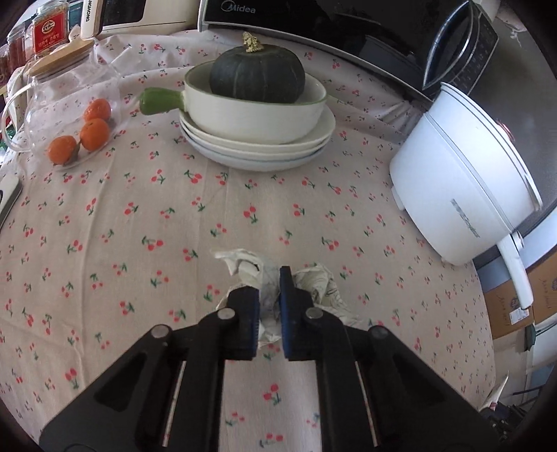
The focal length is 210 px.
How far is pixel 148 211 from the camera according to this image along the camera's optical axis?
16.1cm

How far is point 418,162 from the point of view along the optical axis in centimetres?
21.4

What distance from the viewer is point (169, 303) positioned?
130 millimetres

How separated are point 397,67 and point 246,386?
16.46 inches

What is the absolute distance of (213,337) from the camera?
6.2 centimetres

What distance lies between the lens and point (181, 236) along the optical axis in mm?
158

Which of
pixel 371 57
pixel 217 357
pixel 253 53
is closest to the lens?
pixel 217 357

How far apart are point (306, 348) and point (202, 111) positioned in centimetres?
18.5

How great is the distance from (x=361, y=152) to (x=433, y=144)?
0.419 ft

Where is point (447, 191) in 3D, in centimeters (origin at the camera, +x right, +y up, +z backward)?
(20.0, 3.1, -17.7)

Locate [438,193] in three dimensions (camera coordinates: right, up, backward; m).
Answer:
(0.194, 0.029, -0.190)

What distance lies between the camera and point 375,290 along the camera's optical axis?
0.171 meters

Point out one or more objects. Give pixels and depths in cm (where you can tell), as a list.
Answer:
- tabletop (244, 216): 18.5 cm
- crumpled paper wad (268, 278)

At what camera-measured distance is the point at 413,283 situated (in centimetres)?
18.9

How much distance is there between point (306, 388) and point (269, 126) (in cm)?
20.3

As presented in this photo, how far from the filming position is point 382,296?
0.170 metres

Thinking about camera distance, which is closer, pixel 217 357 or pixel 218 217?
pixel 217 357

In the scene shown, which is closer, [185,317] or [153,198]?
[185,317]
